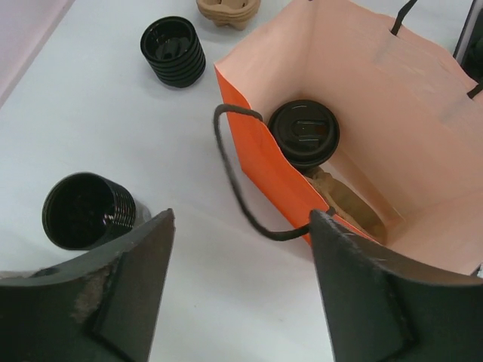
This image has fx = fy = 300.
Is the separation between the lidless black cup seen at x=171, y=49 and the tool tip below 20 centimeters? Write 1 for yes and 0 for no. 0
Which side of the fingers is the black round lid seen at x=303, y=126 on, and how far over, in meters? My estimate is 0.074 meters right.
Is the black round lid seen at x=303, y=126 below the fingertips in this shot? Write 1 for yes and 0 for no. 0.
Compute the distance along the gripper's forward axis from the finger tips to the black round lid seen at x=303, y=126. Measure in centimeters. About 19.9 centimeters, forward only.
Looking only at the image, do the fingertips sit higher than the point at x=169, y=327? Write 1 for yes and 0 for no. 1.
